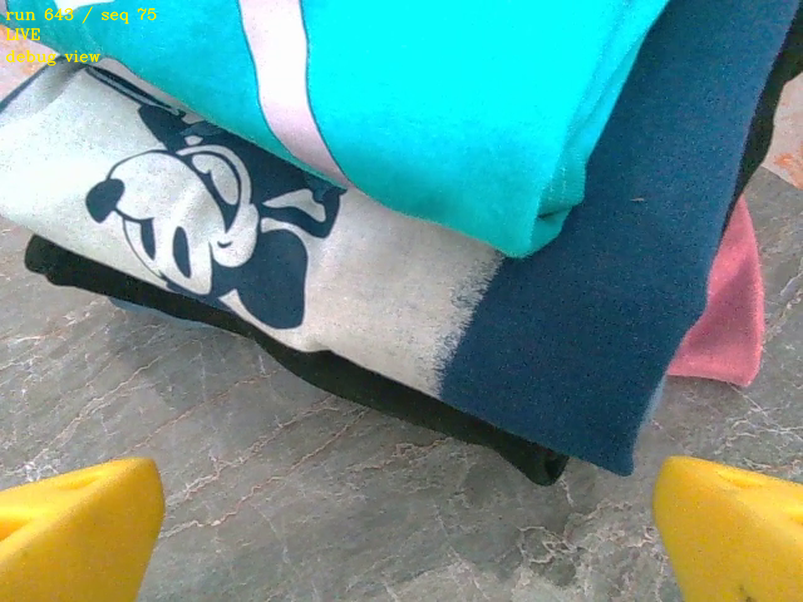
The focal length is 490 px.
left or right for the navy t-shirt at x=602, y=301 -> Right
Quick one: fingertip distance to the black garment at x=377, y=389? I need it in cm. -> Around 5.4 cm
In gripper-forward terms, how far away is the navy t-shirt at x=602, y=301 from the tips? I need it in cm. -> Around 1.8 cm
